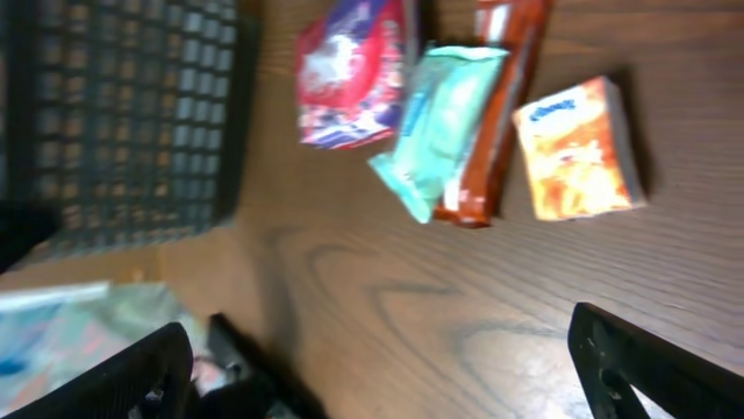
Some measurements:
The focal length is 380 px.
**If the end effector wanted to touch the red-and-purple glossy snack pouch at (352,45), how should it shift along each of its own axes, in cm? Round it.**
Left by 1 cm / up by 6 cm / forward by 26 cm

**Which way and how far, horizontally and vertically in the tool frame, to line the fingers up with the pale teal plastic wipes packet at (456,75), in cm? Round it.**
Right by 6 cm / up by 5 cm

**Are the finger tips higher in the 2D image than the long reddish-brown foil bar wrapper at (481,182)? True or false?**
False

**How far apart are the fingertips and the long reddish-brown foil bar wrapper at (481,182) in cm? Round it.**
19 cm

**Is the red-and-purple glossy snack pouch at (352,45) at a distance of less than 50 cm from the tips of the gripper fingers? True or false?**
True

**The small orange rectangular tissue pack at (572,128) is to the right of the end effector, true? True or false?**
True

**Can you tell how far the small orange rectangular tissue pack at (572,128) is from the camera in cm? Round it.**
21 cm

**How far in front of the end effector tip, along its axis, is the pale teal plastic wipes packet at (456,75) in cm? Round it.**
20 cm

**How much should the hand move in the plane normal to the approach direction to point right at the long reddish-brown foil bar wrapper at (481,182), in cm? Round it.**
Right by 8 cm / down by 2 cm

